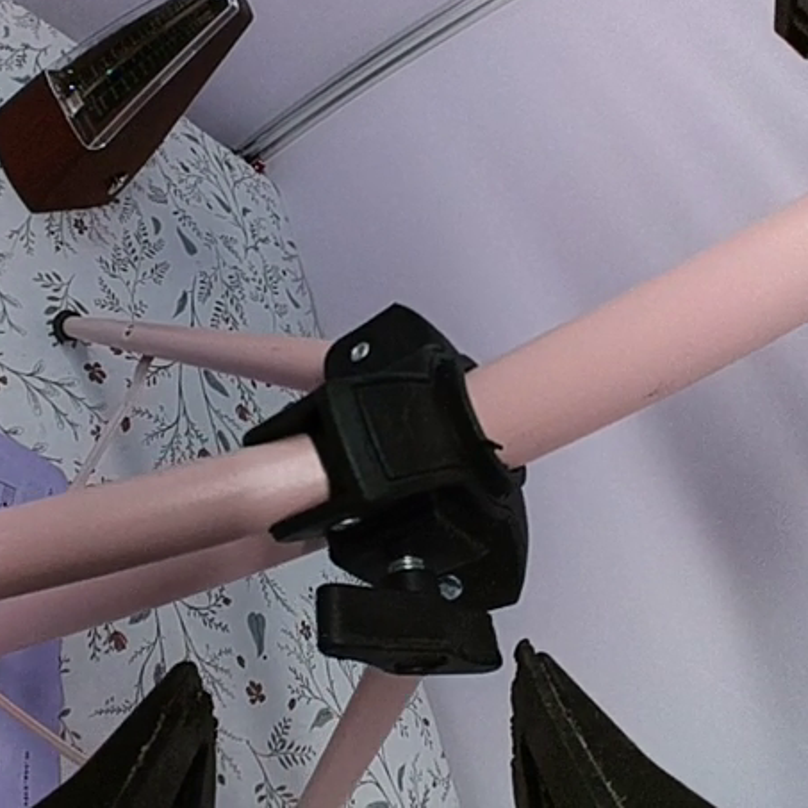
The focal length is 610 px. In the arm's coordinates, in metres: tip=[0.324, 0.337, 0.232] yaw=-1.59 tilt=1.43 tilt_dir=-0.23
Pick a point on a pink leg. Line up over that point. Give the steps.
Pink leg: pixel (380, 696)
Where the gripper would land: (362, 687)
Error right in the picture ≈ 0.045 m
Error up in the picture ≈ 0.018 m
Picture right, in the arm's axes = (cos(yaw), sin(yaw)) = (cos(-1.59), sin(-1.59)) = (-0.019, -1.000)
Picture up, in the arm's axes = (-sin(yaw), cos(yaw)) = (1.000, -0.019)
Move = error right * picture right + error up * picture up = 0.045 * (-0.019, -1.000) + 0.018 * (1.000, -0.019) = (0.017, -0.045) m
New position = tip + move = (0.324, 0.337) + (0.017, -0.045) = (0.341, 0.292) m
Distance to move = sqrt(0.017^2 + (-0.045)^2) = 0.048 m
Already lined up (within 0.02 m)? 0.048 >= 0.02, so no
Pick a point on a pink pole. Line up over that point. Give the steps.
Pink pole: pixel (104, 530)
Where the gripper would land: (362, 687)
Error right in the picture ≈ -0.049 m
Error up in the picture ≈ 0.007 m
Picture right, in the arm's axes = (cos(yaw), sin(yaw)) = (cos(-1.59), sin(-1.59)) = (-0.019, -1.000)
Picture up, in the arm's axes = (-sin(yaw), cos(yaw)) = (1.000, -0.019)
Move = error right * picture right + error up * picture up = -0.049 * (-0.019, -1.000) + 0.007 * (1.000, -0.019) = (0.008, 0.049) m
New position = tip + move = (0.324, 0.337) + (0.008, 0.049) = (0.332, 0.386) m
Distance to move = sqrt(0.008^2 + 0.049^2) = 0.050 m
Already lined up (within 0.02 m)? 0.050 >= 0.02, so no
